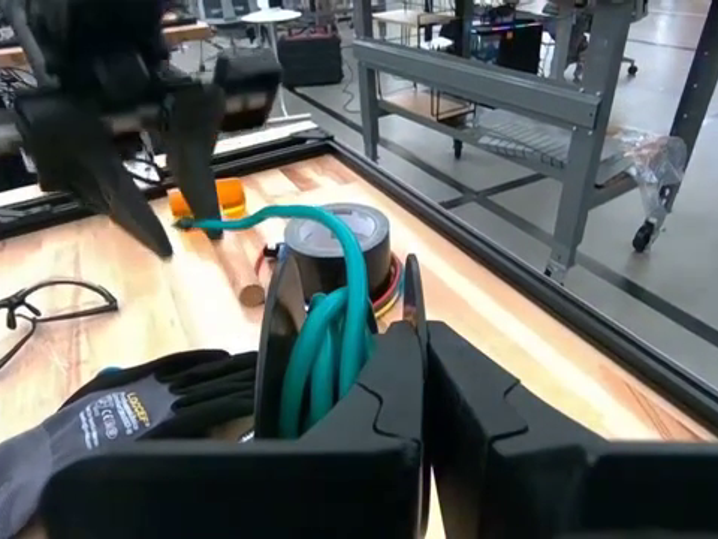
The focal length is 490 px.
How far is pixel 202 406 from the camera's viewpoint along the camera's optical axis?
0.361 m

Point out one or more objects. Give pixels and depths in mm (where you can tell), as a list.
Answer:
- wooden dowel [249, 270]: 526 mm
- teal cord [320, 324]
- small black spool [280, 337]: 106 mm
- grey tape roll [353, 222]

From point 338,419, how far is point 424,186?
2.489 m

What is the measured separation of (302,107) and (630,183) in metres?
2.704

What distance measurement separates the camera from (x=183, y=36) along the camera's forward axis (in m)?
2.023

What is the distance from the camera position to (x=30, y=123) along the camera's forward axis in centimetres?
21.5

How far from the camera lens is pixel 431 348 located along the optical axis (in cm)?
8.8

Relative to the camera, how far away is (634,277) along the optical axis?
1.736 metres

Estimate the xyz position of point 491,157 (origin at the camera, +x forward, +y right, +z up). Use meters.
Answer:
(2.730, 0.756, 0.635)

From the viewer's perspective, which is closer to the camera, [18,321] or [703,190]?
[18,321]

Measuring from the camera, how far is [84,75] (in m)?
0.237

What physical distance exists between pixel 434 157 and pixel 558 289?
2.423 metres

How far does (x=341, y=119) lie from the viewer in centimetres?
344.0

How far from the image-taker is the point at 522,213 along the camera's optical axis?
2.198 m

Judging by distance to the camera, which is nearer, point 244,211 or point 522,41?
point 244,211

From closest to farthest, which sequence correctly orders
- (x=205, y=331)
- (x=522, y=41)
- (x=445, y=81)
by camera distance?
(x=205, y=331)
(x=445, y=81)
(x=522, y=41)

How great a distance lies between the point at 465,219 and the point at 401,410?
2.185 meters

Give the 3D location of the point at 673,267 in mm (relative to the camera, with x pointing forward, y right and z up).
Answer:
(1767, 1179, 8)
